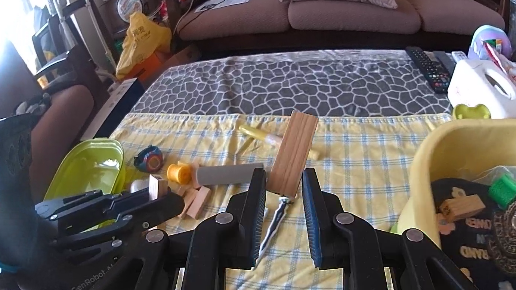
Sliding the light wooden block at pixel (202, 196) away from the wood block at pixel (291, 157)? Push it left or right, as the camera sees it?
left
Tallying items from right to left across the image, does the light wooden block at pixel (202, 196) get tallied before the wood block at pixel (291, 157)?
no
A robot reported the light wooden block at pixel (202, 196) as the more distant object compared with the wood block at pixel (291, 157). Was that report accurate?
yes
